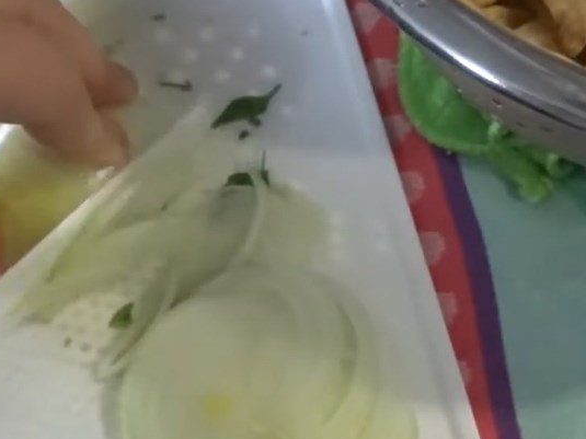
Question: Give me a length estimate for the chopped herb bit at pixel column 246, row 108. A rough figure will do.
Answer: Approx. 1 inch.

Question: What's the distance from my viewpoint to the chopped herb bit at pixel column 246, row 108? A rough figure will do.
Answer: Approx. 20 inches.

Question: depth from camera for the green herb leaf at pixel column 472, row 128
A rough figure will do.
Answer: Approx. 19 inches.

